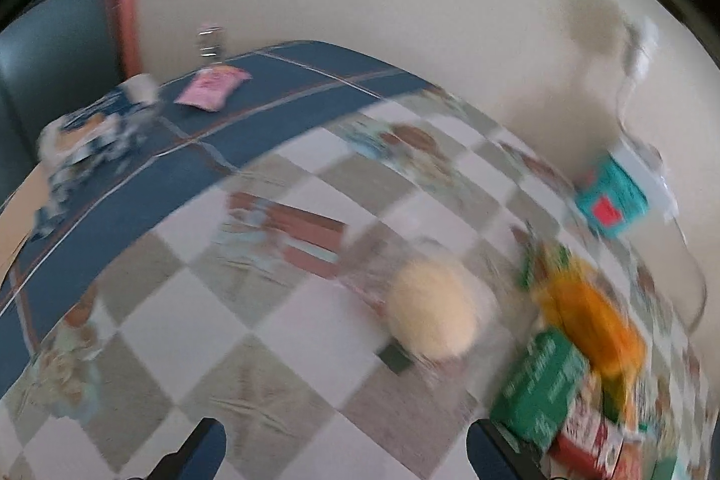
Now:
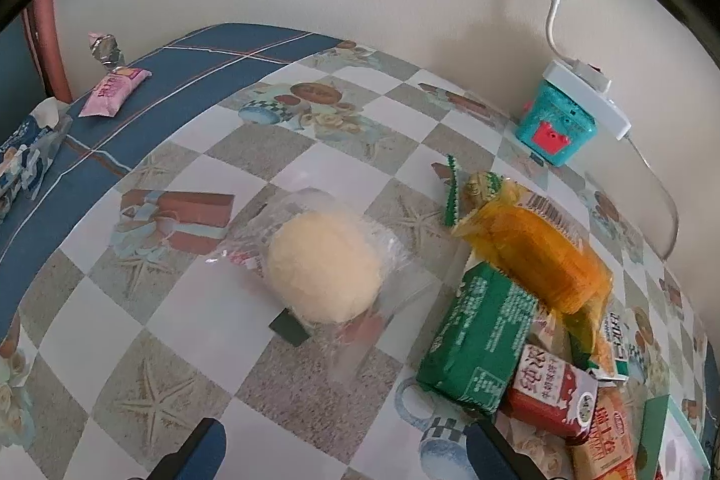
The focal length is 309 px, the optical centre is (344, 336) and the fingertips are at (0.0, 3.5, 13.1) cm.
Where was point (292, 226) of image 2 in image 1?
[418, 273]
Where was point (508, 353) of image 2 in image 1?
[562, 404]
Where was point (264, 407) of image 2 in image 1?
[363, 424]
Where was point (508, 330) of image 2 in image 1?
[565, 385]
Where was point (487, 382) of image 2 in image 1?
[545, 426]
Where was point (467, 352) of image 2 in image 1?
[534, 399]
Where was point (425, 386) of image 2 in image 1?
[497, 423]
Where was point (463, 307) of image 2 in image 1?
[536, 362]
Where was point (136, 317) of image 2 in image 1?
[242, 320]
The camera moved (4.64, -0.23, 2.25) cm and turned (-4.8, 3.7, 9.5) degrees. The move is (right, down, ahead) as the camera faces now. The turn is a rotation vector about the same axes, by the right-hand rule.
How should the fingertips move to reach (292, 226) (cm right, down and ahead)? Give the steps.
In image 1: (418, 273)
Lens distortion: small
Without the rotation = (418, 273) rotated by (4.8, -3.7, -9.5) degrees = (385, 237)
Shift in x = 385 - 292 = 93 px
Pixels from centre = 385 - 344 = 41 px
Depth = (focal length × move right - pixels from centre × move ahead) / shift = (309 × 4.64 - 41 × 2.25) / 93 = (1433.76 - 92.25) / 93 = 1341.51 / 93 = 14.4 cm
Right of the camera ≈ -2.5 cm
Down from the camera ≈ -5.4 cm
Offset = (right, down, depth) - fingertips = (-2.5, -5.4, 14.4) - (0.0, 3.5, 13.1) = (-2.5, -8.9, 1.3) cm
Between the fingers? no
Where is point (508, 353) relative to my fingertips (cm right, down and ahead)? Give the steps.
In image 1: (562, 404)
Lens distortion: too large to triangulate
Depth by eye ≈ 14.4 cm
Right of the camera ≈ 8.5 cm
Down from the camera ≈ 0.9 cm
Offset = (right, down, depth) - fingertips = (8.5, 0.9, 14.4) - (0.0, 3.5, 13.1) = (8.5, -2.6, 1.3) cm
Between the fingers? no
